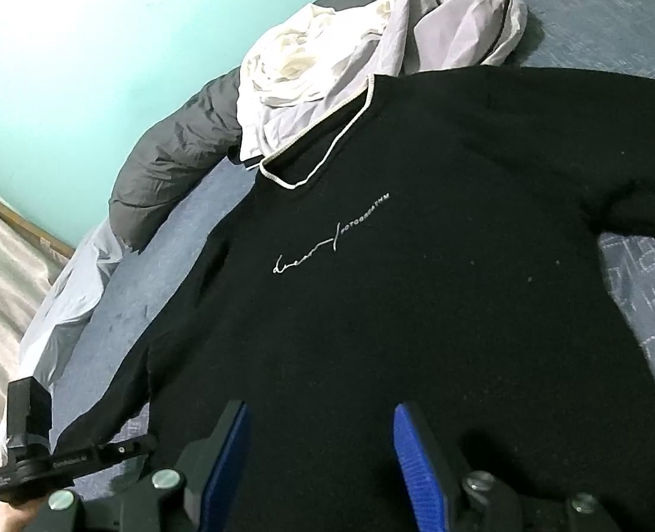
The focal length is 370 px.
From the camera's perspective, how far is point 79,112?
46.53 inches

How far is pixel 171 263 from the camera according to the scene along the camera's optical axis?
0.67 meters

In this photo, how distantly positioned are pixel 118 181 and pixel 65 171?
73.9 cm

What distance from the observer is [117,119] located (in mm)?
1210

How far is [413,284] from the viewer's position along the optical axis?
0.20 m

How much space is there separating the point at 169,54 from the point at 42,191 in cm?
110.5

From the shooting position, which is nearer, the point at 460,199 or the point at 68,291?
the point at 460,199

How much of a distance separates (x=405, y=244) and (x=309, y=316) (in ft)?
0.27

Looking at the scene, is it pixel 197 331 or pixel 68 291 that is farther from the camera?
pixel 68 291

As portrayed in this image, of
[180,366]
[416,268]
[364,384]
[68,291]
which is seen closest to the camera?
[364,384]

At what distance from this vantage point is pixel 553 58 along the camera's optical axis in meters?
0.27

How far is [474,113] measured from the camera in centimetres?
24.7

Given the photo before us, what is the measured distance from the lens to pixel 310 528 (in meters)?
0.14

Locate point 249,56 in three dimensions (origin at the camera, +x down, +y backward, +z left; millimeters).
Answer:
(-385, -577, 137)

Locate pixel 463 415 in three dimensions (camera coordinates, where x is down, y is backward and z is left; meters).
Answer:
(0.060, -0.135, -0.057)

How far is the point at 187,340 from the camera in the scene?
1.180 feet

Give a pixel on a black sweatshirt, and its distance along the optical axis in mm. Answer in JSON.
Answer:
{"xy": [418, 276], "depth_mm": 200}

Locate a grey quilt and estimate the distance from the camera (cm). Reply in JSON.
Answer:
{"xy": [180, 146], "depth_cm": 89.8}

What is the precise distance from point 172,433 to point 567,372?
31.7 centimetres

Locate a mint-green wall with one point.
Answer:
(84, 27)
